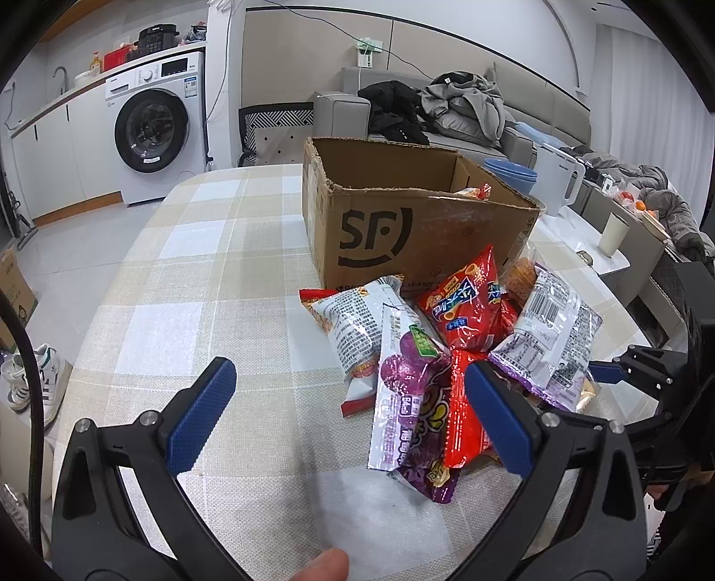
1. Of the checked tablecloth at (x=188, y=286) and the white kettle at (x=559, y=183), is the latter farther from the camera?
yes
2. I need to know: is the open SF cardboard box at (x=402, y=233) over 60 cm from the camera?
no
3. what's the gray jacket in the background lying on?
the sofa
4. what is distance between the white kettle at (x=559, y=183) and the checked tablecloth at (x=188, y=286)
142.4 cm
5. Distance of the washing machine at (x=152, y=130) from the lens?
150.8 cm
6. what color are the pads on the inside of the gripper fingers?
blue
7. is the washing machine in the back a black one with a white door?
no, the washing machine is white with a black door.
